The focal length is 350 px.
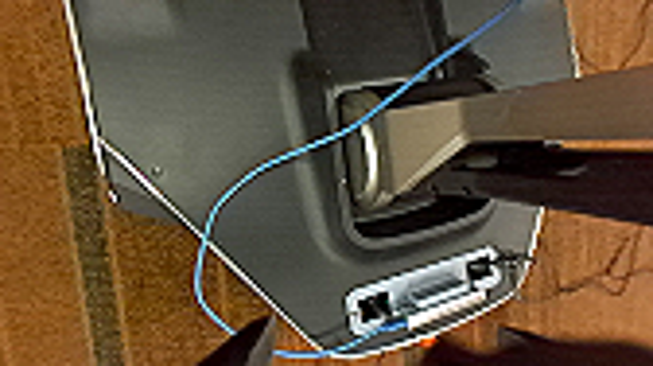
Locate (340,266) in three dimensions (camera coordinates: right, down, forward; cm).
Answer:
(1.6, 9.3, 39.4)

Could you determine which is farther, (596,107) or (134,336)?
(134,336)

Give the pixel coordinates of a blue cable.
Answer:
(281, 161)

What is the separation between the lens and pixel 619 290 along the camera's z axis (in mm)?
1113

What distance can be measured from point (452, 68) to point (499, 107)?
0.28 meters

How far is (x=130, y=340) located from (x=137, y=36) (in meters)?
0.54

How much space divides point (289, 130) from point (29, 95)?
0.47 m

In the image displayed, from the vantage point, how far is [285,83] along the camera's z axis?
37.8cm

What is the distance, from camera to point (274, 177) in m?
0.37

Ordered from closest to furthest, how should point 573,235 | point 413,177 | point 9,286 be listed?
point 413,177 → point 9,286 → point 573,235

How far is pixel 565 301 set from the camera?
1046 millimetres

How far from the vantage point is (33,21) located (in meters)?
0.55

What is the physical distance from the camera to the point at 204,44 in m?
0.36

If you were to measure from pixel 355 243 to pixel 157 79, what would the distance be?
26.1cm

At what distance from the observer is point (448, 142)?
0.25 meters

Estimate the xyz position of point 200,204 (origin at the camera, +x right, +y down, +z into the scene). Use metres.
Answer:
(-0.127, 0.022, 0.357)

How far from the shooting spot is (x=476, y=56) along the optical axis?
17.54 inches

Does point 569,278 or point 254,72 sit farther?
point 569,278
